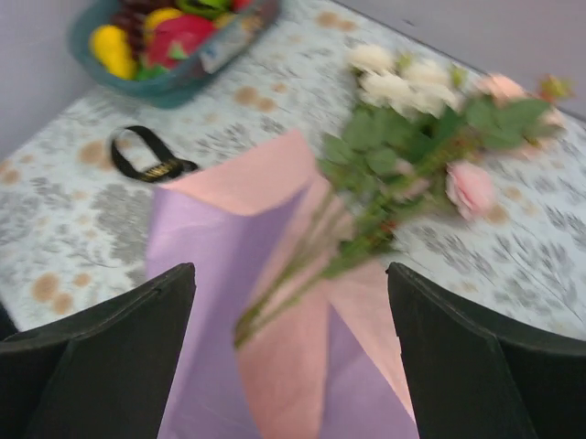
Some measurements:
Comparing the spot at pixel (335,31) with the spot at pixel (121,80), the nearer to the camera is the spot at pixel (121,80).
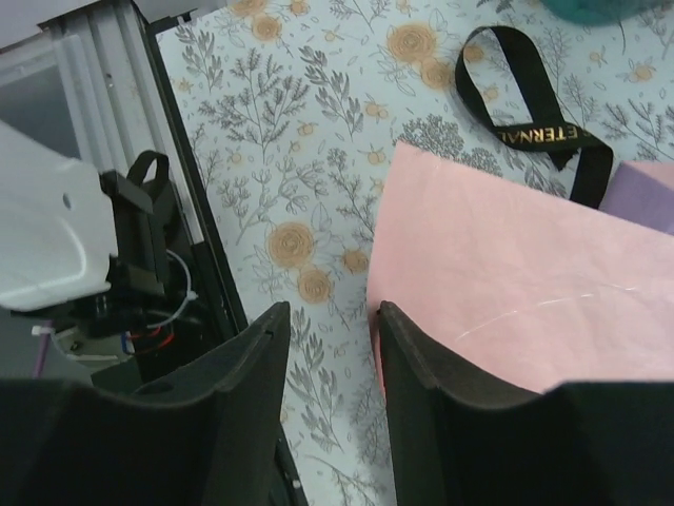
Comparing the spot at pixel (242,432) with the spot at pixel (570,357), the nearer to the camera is the spot at pixel (242,432).
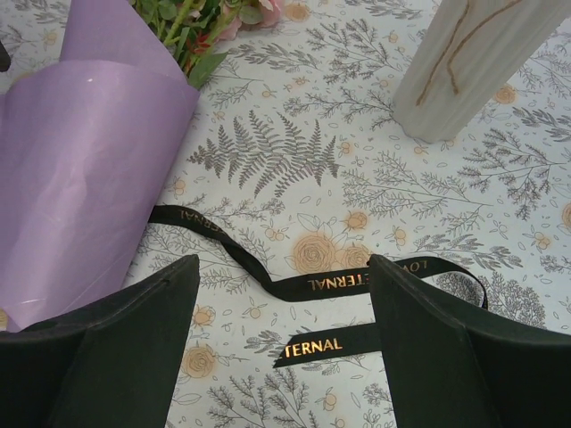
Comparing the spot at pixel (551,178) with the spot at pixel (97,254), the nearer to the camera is the spot at pixel (97,254).
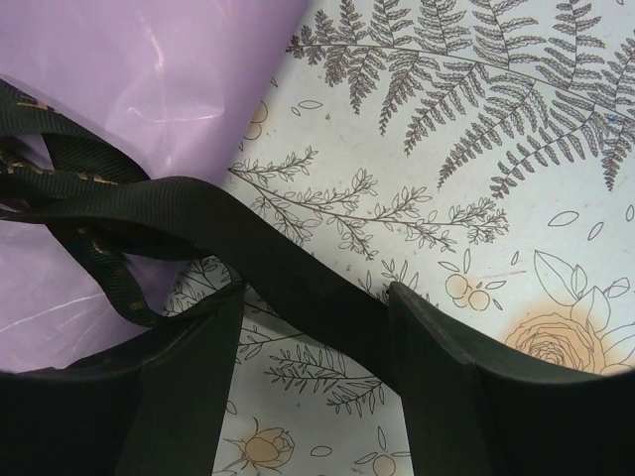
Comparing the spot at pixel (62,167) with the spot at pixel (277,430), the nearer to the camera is the spot at pixel (62,167).
